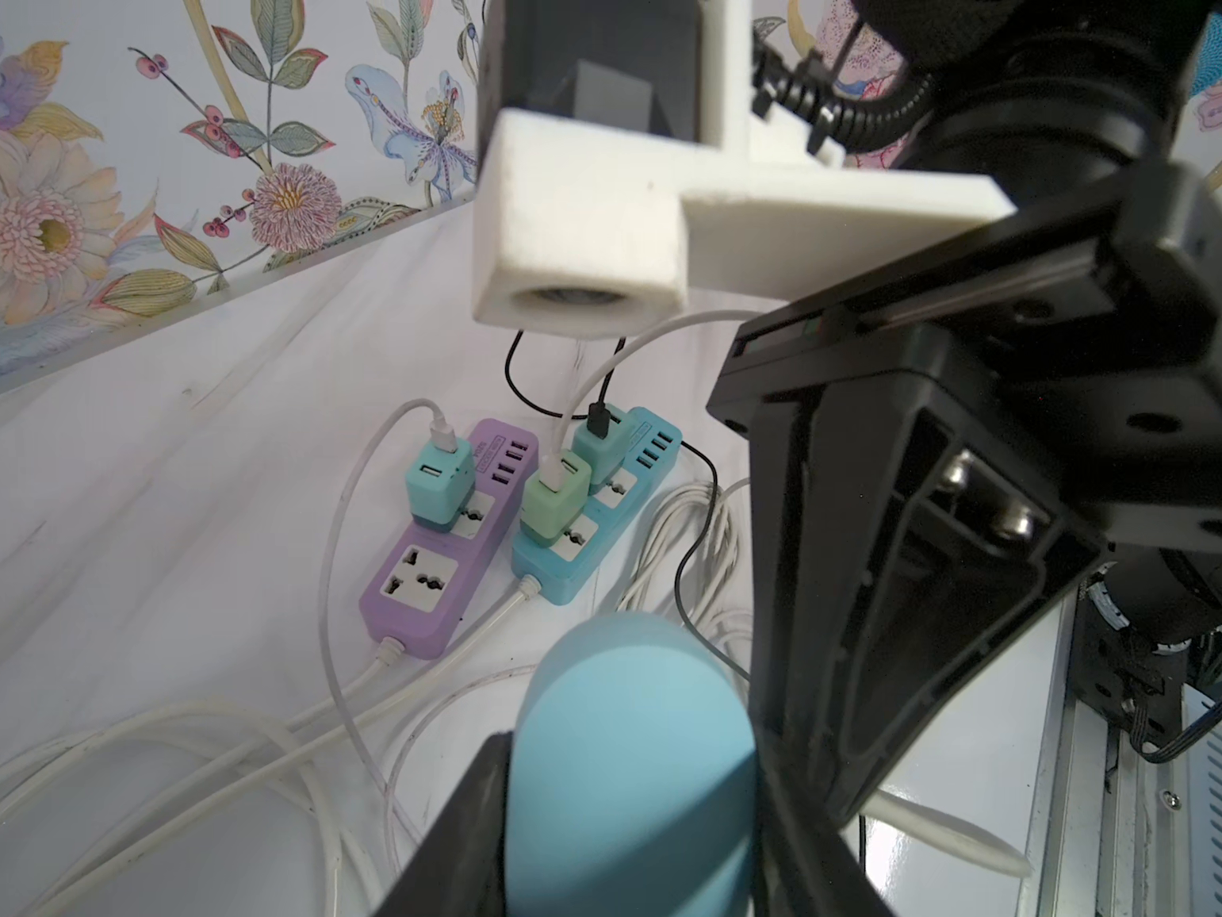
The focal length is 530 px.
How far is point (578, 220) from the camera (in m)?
0.072
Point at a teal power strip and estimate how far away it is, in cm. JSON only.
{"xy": [561, 563], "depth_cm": 33.7}
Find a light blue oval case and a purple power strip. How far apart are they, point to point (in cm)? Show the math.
Light blue oval case: pixel (630, 791), depth ≈ 7.7 cm
Purple power strip: pixel (413, 603), depth ≈ 30.6 cm
Gap across the image ≈ 13.0 cm
Depth gap = 30.6 - 7.7 = 22.9 cm
Total distance = √(gap across the image² + depth gap²) = √(13.0² + 22.9²) = 26.3 cm
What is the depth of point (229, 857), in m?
0.249
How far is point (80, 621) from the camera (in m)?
0.298
